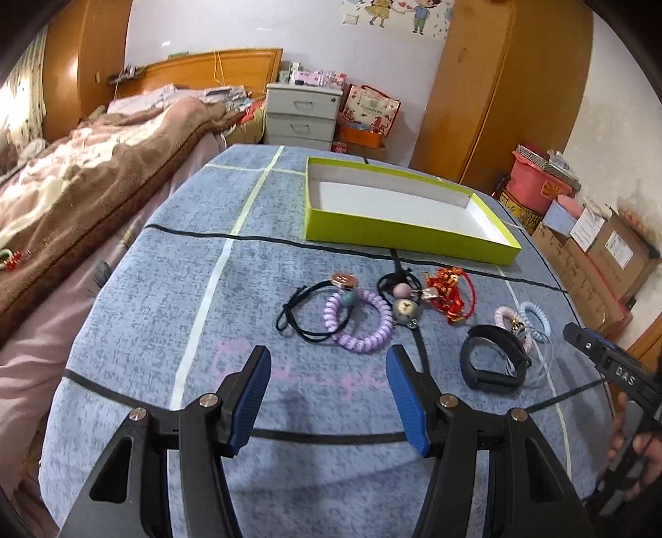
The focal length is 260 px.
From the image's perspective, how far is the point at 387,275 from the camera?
0.215m

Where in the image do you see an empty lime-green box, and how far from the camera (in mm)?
(396, 233), 236 mm

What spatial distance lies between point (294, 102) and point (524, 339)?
137.8 centimetres

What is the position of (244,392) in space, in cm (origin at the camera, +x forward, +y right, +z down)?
(8.1, -2.9, 3.8)

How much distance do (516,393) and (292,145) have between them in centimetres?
145.5

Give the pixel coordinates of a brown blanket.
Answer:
[83,183]

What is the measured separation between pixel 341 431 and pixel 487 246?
0.254m

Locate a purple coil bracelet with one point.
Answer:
(360,320)

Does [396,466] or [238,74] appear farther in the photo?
[238,74]

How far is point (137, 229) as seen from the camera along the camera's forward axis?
405 millimetres

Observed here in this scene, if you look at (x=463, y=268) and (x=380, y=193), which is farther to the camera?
(x=380, y=193)

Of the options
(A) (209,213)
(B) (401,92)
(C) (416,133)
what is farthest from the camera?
(C) (416,133)

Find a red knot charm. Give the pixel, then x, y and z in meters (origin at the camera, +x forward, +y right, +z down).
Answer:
[449, 296], at (0.205, 0.107, 0.010)

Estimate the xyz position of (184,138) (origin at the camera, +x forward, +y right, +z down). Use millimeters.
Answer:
(553, -407, -419)

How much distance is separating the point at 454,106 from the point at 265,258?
1435 mm

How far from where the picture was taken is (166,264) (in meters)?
0.183

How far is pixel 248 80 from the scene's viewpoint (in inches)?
47.77

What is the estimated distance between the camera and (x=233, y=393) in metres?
0.079

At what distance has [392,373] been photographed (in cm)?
10.9

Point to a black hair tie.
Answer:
(304,307)

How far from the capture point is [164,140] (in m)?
0.561

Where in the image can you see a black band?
(492,363)

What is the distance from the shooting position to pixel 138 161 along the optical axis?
44.5 cm
